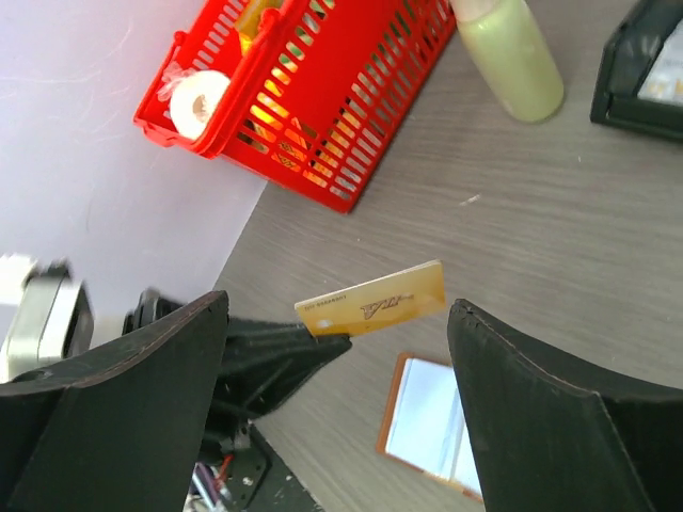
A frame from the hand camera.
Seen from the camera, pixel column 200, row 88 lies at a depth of 55.3 centimeters.
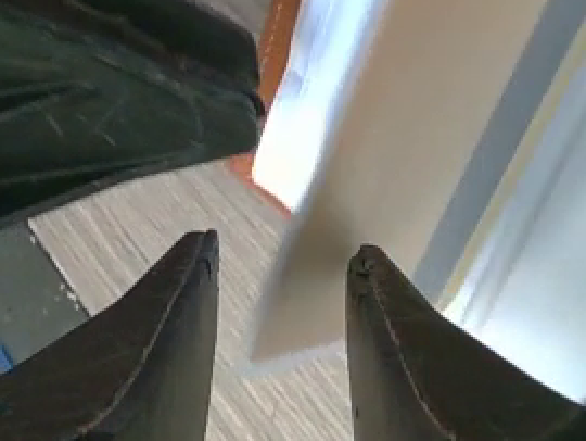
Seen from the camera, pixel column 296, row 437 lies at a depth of 23.6 centimeters.
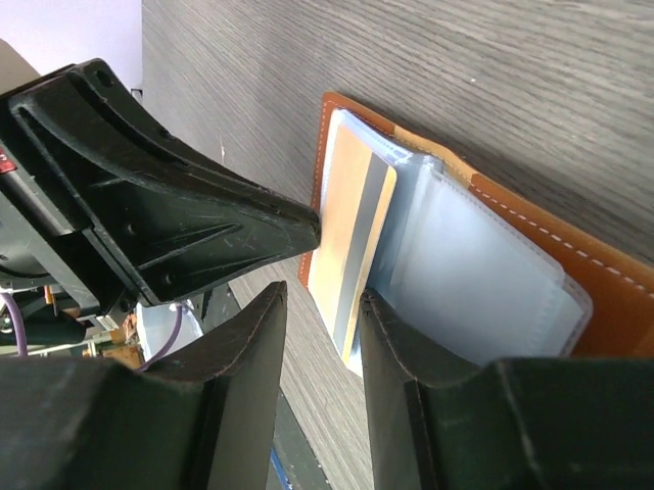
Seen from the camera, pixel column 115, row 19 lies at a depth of 53.7 centimeters.
